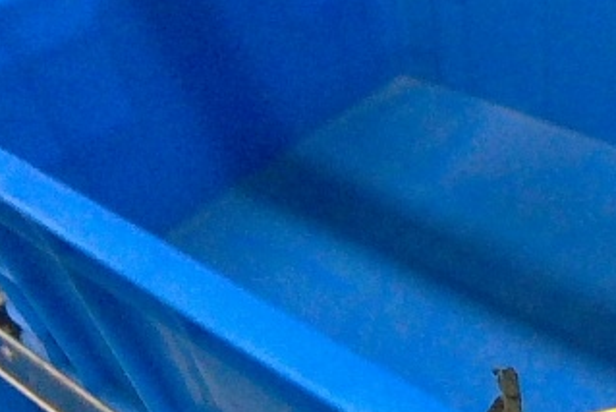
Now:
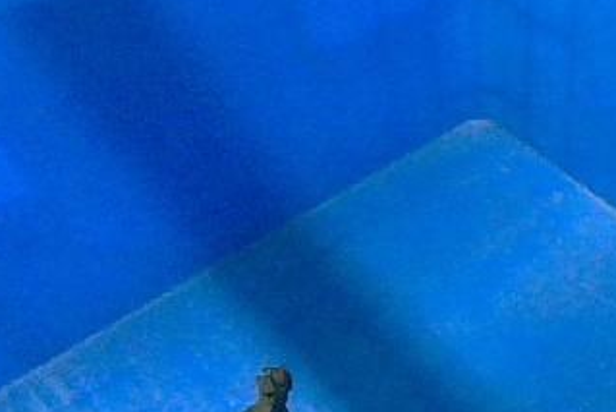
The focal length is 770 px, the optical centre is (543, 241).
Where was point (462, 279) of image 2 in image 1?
[418, 164]
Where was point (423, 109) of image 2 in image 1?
[366, 67]
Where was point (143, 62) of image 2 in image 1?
[198, 26]
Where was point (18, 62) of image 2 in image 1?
[131, 24]
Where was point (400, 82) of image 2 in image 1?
[349, 45]
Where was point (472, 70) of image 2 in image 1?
[394, 36]
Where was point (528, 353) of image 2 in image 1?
[473, 194]
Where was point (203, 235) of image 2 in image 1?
[234, 159]
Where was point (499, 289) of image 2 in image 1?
[445, 165]
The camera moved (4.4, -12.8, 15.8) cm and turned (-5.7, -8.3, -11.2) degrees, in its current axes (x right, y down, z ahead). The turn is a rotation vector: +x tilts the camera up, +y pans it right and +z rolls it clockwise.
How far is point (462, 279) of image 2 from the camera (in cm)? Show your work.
Same point in image 1: (418, 164)
Lens distortion: small
With the camera's turn undone = (418, 164) rotated by (5.7, 8.3, 11.2) degrees = (554, 75)
Shift in y = 75 - 279 = -204 px
Pixels from centre = 75 - 241 = -166 px
Depth = (focal length * move down - pixels from centre * move ahead) / shift = (770 * (-12.8) - (-166) * 15.8) / (-204) = (-9856 - (-2622.8)) / (-204) = -7233.2 / (-204) = 35.5 cm
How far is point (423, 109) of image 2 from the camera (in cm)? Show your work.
Same point in image 1: (366, 67)
Lens distortion: small
With the camera's turn undone = (366, 67) rotated by (5.7, 8.3, 11.2) degrees = (521, -32)
Shift in y = -32 - 109 = -141 px
Pixels from centre = -32 - 241 = -273 px
Depth = (focal length * move down - pixels from centre * move ahead) / shift = (770 * (-12.8) - (-273) * 15.8) / (-141) = (-9856 - (-4313.4)) / (-141) = -5542.6 / (-141) = 39.3 cm
